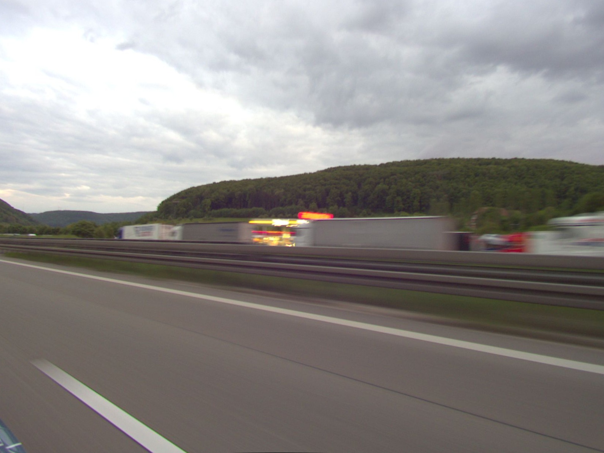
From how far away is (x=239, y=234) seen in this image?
4774 centimetres

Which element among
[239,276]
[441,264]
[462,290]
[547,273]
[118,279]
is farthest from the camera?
[118,279]

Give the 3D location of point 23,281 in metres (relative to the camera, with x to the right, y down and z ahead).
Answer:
(-8.55, 1.63, 11.14)

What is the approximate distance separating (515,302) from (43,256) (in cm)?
2271

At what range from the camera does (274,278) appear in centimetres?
1068

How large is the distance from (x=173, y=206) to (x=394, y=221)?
110 ft

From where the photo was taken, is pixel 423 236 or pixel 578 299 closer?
pixel 578 299

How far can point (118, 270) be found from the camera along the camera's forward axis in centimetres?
1387

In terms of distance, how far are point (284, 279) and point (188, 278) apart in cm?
330

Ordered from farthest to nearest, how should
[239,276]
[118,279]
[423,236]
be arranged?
[423,236] > [118,279] > [239,276]

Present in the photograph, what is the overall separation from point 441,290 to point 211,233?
47209 millimetres

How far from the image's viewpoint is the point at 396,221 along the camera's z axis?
34.2 meters

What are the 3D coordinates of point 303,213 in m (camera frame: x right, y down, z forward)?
(0.28, -2.28, 66.57)

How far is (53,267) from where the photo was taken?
15543 mm

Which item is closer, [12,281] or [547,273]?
[547,273]

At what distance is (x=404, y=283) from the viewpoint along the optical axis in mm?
7001

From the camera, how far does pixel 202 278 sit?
11.7 m

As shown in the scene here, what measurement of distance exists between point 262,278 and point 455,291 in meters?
5.85

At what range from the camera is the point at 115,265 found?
599 inches

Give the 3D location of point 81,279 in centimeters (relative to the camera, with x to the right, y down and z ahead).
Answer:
(-702, 163, 1163)

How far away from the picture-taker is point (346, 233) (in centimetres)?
3751

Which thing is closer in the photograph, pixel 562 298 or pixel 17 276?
pixel 562 298

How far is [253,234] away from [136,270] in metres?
35.6
